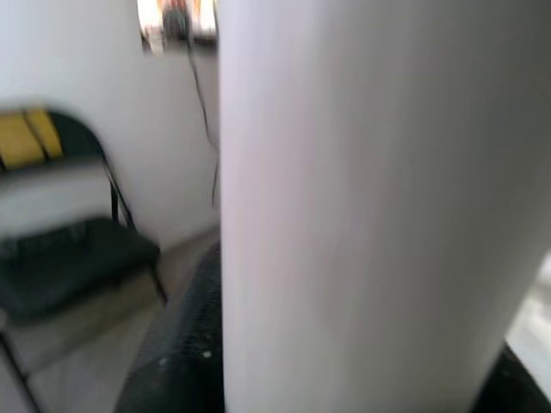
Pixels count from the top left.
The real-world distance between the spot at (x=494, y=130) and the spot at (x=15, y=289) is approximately 97.8 cm.
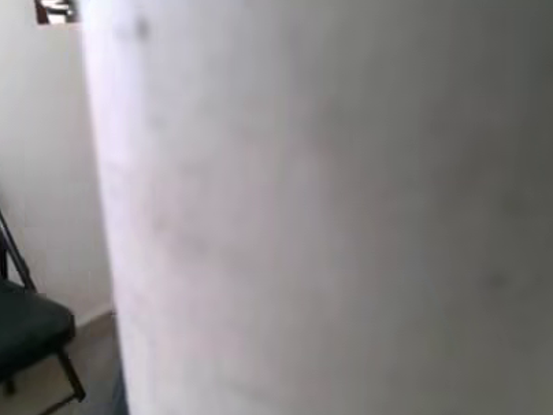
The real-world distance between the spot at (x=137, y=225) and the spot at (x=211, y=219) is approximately 1.1 cm.
